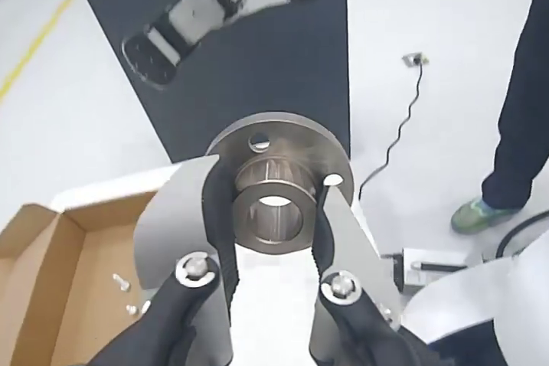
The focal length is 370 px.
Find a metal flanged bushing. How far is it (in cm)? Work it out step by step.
Pixel: (282, 159)
Opposite edges: (264, 113), (307, 247)
Apparent size = sqrt((307 - 264)**2 + (247 - 113)**2) = 141 px
Physical size ~ 5.1 cm
Distance from the camera = focal length * physical size / apparent size = 370 * 5.1 / 141 = 13.4 cm
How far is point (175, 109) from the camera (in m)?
1.296
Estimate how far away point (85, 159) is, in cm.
199.8
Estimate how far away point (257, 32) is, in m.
1.116
